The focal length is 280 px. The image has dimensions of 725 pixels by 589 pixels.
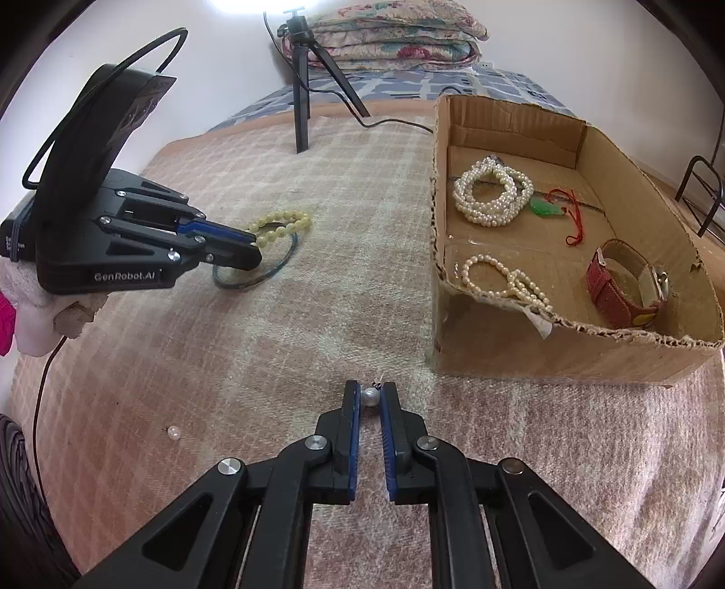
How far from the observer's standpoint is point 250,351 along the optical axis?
0.147m

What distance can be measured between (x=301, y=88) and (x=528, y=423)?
0.396 meters

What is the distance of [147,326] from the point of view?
17.2 centimetres

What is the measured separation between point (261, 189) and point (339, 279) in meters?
0.161

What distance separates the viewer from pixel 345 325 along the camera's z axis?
0.486 feet

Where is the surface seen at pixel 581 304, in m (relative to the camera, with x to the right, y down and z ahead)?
(0.125, -0.006, 0.126)

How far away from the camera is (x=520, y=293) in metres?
0.129

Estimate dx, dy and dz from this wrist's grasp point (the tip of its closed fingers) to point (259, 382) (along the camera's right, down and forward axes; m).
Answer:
(-0.056, -0.001, 0.008)

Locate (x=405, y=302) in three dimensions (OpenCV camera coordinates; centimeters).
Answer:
(2.2, -0.7, 15.1)

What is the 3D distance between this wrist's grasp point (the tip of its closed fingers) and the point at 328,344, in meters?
0.033

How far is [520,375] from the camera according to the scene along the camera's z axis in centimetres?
10.8

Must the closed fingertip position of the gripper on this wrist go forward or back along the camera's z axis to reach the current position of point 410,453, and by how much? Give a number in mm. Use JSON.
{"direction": "back", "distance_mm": 54}

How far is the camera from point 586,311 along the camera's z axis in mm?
123

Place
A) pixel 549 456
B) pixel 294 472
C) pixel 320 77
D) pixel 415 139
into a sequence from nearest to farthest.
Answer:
pixel 294 472 < pixel 549 456 < pixel 415 139 < pixel 320 77

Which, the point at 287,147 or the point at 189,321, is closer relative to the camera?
the point at 189,321

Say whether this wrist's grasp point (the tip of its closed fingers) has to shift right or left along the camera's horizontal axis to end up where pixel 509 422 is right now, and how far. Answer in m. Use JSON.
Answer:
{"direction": "right", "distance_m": 0.065}

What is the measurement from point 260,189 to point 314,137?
0.434ft

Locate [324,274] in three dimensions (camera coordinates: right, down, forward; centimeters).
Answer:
(-2.5, -2.5, 16.9)

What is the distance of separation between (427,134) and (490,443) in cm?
32.2

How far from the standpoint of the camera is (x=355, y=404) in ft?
0.331

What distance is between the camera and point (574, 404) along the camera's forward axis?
10.5cm

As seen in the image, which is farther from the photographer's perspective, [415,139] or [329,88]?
[329,88]

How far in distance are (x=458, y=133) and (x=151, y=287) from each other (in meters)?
0.294

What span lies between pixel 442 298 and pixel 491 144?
25.1 cm

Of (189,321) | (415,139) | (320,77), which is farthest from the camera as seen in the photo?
(320,77)

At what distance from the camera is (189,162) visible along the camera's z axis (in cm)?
36.8

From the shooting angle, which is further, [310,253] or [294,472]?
[310,253]
